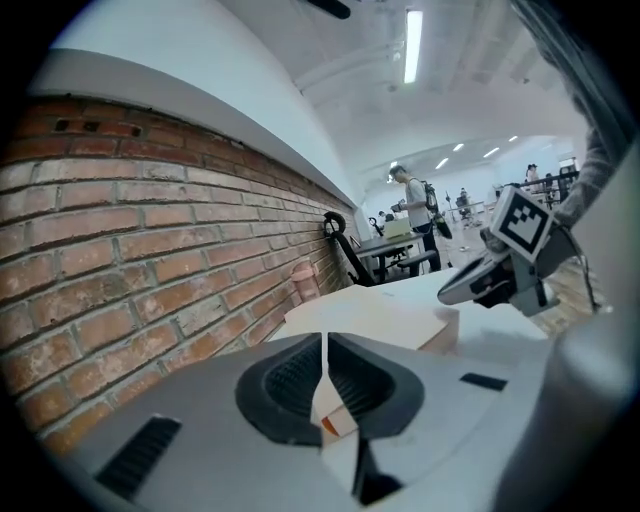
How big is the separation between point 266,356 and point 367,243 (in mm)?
2191

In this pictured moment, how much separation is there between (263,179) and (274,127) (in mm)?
225

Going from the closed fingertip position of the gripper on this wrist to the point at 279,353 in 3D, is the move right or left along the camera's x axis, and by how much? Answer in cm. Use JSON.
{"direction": "left", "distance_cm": 3.2}

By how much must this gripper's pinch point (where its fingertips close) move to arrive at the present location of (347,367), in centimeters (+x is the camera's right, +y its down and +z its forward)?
(0.7, 1.4, -3.1)

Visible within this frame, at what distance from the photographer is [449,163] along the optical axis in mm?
3707

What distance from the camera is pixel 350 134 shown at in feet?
8.455

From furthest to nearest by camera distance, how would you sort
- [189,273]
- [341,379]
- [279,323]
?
[279,323] > [189,273] > [341,379]

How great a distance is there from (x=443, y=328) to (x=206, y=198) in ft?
1.876

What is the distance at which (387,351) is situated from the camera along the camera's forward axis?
71 millimetres

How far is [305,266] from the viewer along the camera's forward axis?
50.1cm

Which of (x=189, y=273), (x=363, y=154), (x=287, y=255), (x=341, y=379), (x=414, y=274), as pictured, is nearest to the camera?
(x=341, y=379)

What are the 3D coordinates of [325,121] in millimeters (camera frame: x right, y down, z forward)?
(47, -2548, 2249)

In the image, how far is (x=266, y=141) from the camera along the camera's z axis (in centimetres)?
48.9

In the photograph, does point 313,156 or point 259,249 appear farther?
point 313,156

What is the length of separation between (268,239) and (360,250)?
134.3 cm

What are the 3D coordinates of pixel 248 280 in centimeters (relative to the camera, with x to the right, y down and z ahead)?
(-21.5, 6.8, 40.4)

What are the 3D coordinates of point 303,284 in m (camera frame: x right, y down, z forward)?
(-0.066, 0.095, 0.505)

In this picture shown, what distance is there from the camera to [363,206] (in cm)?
307.1

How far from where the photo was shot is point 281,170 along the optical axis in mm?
742

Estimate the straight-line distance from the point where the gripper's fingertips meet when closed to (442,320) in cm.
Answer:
18.7

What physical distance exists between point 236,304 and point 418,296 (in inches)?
19.47

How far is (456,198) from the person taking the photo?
3.984 m

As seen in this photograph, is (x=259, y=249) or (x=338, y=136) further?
(x=338, y=136)

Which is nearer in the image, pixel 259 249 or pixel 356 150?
pixel 259 249

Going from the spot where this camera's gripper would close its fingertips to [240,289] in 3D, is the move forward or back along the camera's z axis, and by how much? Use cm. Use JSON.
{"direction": "forward", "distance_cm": 26.0}

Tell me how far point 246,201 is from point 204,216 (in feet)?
0.588

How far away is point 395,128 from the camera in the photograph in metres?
2.290
